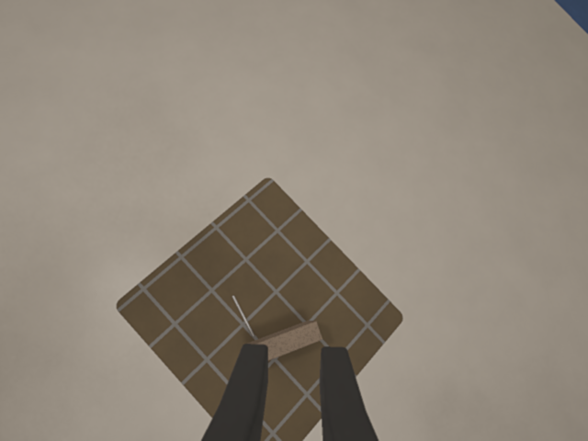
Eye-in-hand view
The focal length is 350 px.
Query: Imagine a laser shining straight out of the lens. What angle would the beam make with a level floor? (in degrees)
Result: 72
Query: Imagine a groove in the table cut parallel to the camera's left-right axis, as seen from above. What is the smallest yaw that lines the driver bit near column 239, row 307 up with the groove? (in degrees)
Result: 61
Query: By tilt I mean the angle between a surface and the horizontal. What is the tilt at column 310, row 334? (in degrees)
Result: 0
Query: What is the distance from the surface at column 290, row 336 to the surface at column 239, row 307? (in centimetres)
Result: 7.4
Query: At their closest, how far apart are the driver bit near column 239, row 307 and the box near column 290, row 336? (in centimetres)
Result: 0.5
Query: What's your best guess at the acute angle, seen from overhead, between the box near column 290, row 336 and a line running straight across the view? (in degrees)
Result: 19
